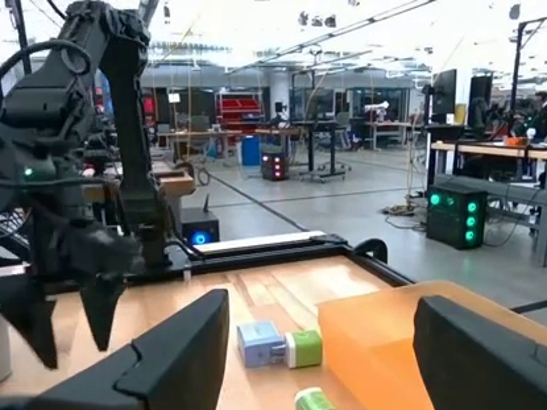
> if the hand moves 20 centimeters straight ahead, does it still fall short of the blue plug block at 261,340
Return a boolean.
true
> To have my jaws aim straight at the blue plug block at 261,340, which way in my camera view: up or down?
down
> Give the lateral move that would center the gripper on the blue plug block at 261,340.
3.7 centimeters to the left
